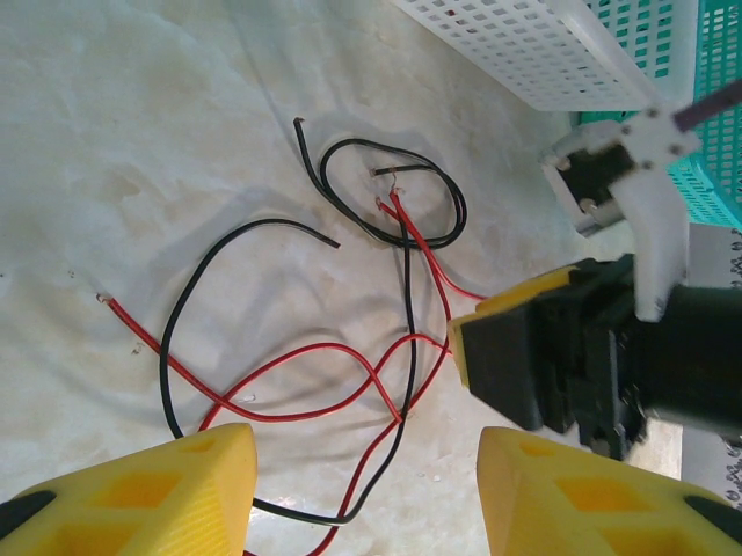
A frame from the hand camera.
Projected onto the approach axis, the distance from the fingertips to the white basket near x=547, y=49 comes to 236 mm.
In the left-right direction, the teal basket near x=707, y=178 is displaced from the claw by 266 mm right.
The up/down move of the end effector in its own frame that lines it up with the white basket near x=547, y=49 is 78 mm up.
